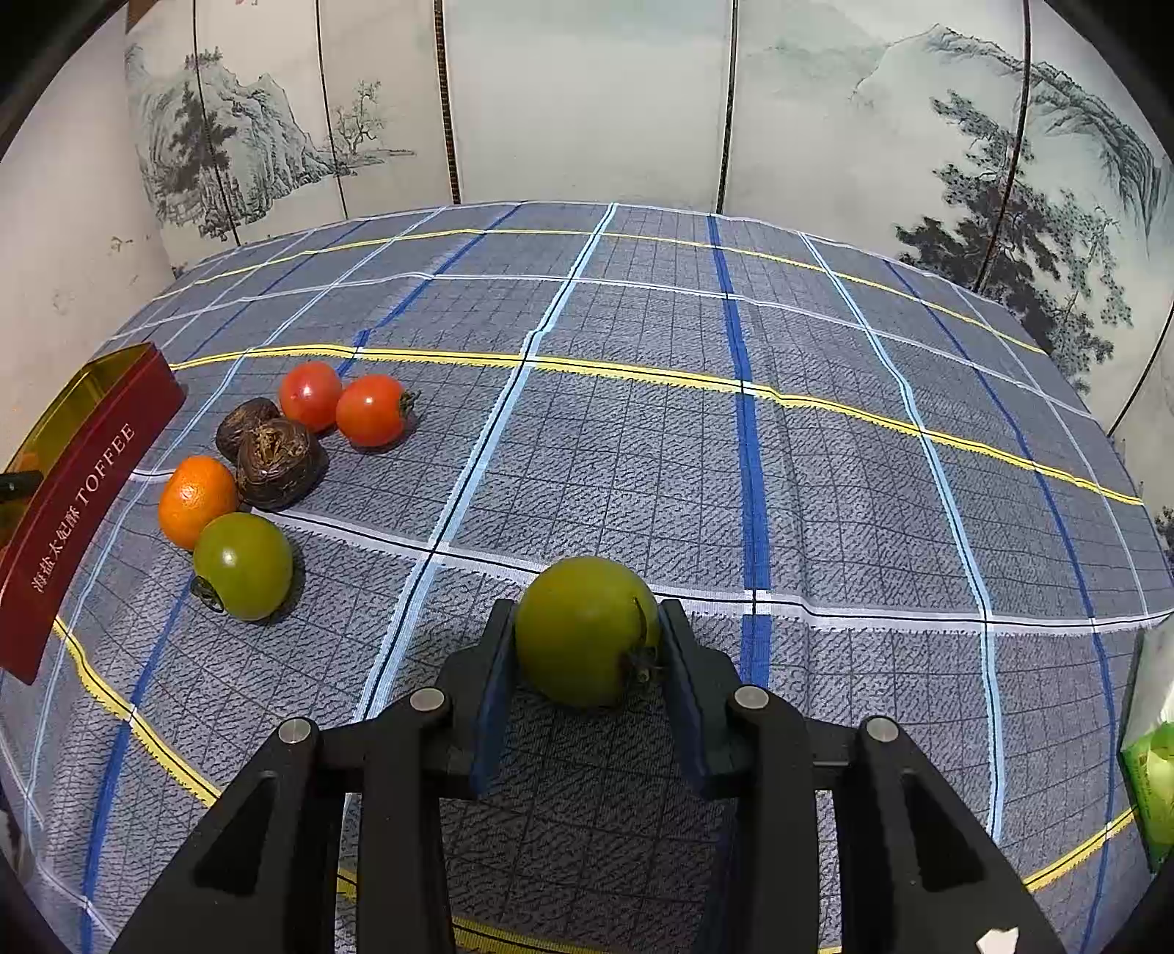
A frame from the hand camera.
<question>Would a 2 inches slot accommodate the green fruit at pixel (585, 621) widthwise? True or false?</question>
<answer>true</answer>
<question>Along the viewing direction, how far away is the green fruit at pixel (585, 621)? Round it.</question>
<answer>The camera is separated from the green fruit at pixel (585, 621) by 4 inches.</answer>
